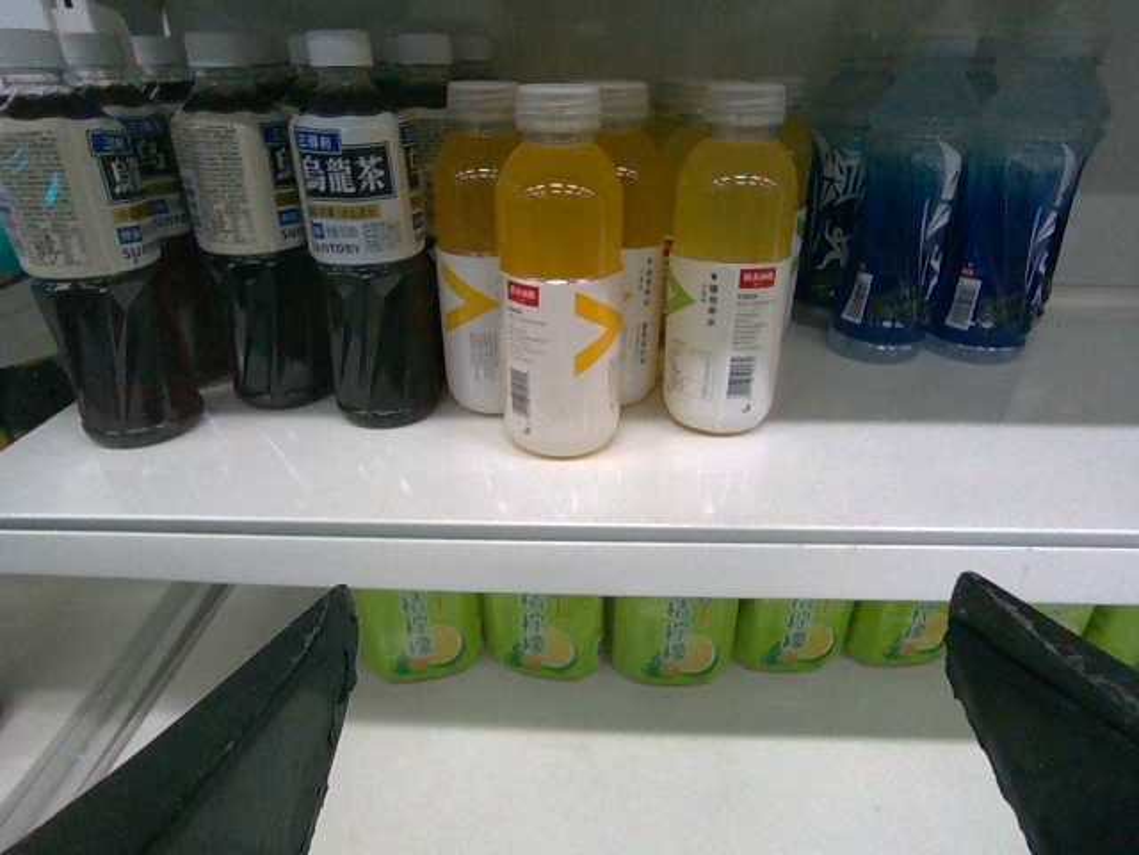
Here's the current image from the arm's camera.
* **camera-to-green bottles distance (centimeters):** 55
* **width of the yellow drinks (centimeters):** 6
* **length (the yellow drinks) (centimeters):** 18
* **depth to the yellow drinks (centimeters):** 34
